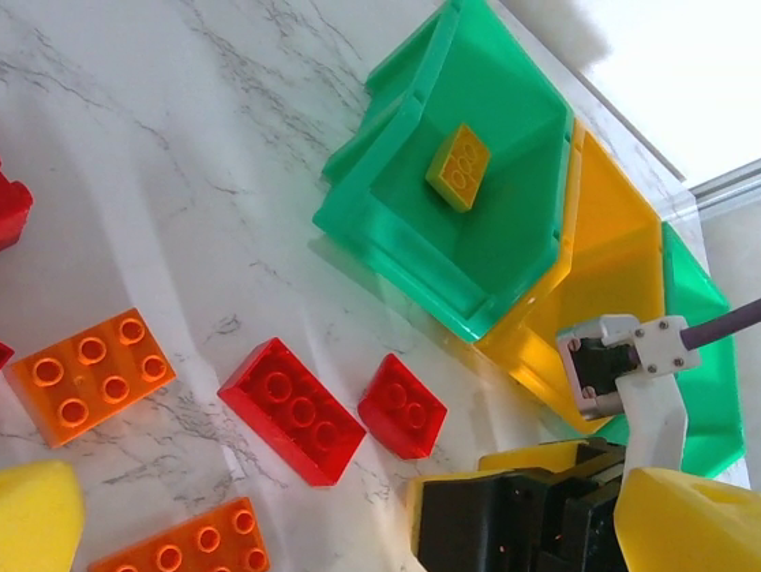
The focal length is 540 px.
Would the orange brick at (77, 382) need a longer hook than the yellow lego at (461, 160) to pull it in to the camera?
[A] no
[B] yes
[A]
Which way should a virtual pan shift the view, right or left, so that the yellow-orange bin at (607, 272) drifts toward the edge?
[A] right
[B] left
[B]
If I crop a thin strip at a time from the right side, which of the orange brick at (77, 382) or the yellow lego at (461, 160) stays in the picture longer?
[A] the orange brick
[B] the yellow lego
[A]
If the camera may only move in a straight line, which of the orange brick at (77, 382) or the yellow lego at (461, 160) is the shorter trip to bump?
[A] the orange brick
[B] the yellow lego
[A]
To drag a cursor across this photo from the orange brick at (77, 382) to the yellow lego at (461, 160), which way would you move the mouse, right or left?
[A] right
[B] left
[A]
